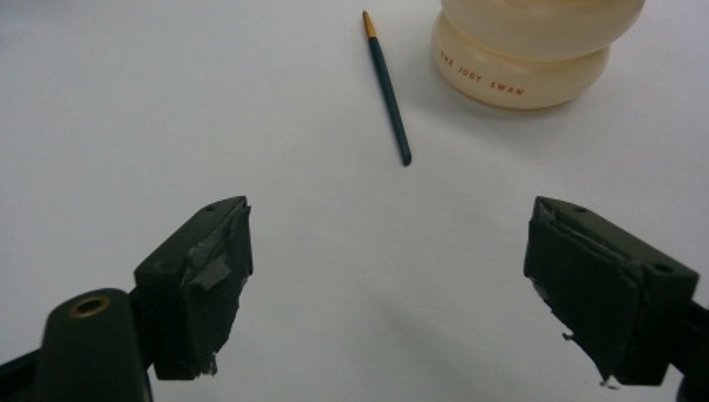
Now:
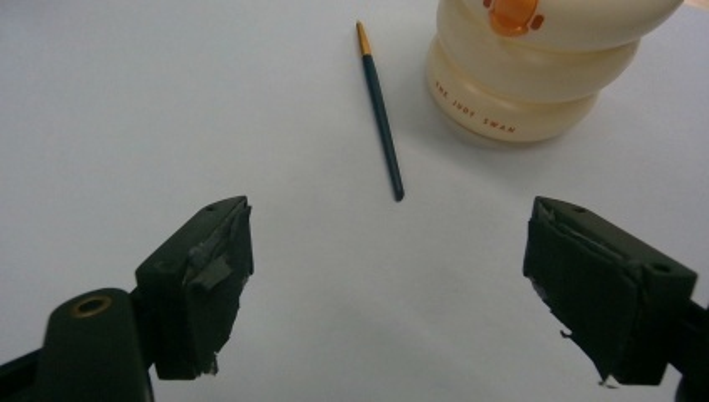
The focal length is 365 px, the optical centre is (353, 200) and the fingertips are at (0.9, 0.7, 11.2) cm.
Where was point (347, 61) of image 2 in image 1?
[353, 46]
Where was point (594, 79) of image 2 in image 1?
[605, 28]
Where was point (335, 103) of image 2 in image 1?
[341, 81]
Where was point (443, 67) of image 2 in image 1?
[448, 37]
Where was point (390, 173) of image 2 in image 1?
[397, 140]
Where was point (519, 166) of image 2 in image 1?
[530, 134]
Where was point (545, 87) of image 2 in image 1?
[554, 41]
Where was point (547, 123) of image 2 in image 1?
[558, 84]
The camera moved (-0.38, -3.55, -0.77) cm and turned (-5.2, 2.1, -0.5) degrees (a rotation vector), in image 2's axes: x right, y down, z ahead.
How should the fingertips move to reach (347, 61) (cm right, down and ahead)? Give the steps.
Match in image 1: (353, 46)
Lens distortion: small
Corrected for the turn = (353, 46) rotated by (5.2, -2.1, 0.5) degrees = (341, 5)
Parallax in y = 5 − 61 = -56 px
Pixels from centre = 5 − 200 = -195 px
Depth = (focal length × move down − pixels from centre × move ahead) ÷ parallax = (365 × (-3.55) − (-195) × (-0.77)) ÷ (-56) = (-1295.75 − 150.15) ÷ (-56) = -1445.9 ÷ (-56) = 25.8 cm
Right of the camera = (x − centre x) × depth ÷ focal length = (347 − 353) × 25.8 ÷ 365 = -0.4 cm
Down from the camera = (y − centre y) × depth ÷ focal length = (61 − 200) × 25.8 ÷ 365 = -9.8 cm
Offset = (right, down, depth) − fingertips = (-0.4, -9.8, 25.8) − (0.9, 0.7, 11.2) = (-1.3, -10.5, 14.6) cm
Between the fingers? no
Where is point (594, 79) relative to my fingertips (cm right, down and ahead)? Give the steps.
Match in image 1: (605, 28)
Lens distortion: small
Corrected for the turn = (605, 28) rotated by (5.2, -2.1, 0.5) degrees = (599, -7)
Parallax in y = -7 − 79 = -86 px
Pixels from centre = -7 − 200 = -207 px
Depth = (focal length × move down − pixels from centre × move ahead) ÷ parallax = (365 × (-3.55) − (-207) × (-0.77)) ÷ (-86) = (-1295.75 − 159.39) ÷ (-86) = -1455.14 ÷ (-86) = 16.9 cm
Right of the camera = (x − centre x) × depth ÷ focal length = (594 − 353) × 16.9 ÷ 365 = 11.2 cm
Down from the camera = (y − centre y) × depth ÷ focal length = (79 − 200) × 16.9 ÷ 365 = -5.6 cm
Offset = (right, down, depth) − fingertips = (11.2, -5.6, 16.9) − (0.9, 0.7, 11.2) = (10.3, -6.3, 5.7) cm
Between the fingers? no
